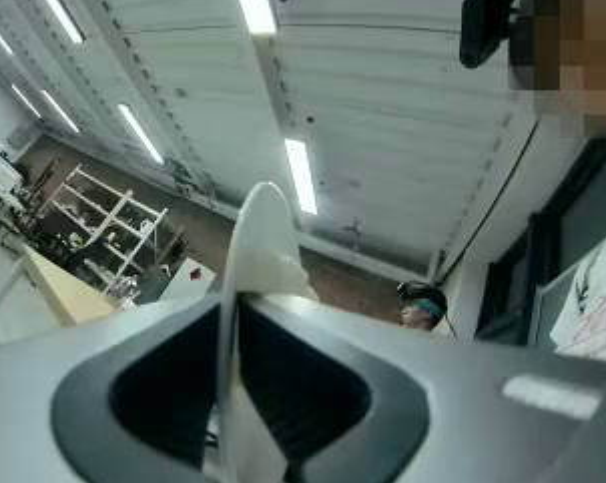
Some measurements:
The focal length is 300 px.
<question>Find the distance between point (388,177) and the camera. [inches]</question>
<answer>Its depth is about 105.3 inches.</answer>
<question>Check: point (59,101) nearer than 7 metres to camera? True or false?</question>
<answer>True.</answer>
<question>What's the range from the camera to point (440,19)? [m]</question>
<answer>It's 1.291 metres away.</answer>
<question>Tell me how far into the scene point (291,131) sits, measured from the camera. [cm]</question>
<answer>The depth is 255.7 centimetres.</answer>
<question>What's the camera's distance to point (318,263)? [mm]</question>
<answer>That's 4002 millimetres.</answer>
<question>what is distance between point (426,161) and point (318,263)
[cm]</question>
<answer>Best guess: 205.2 centimetres.</answer>
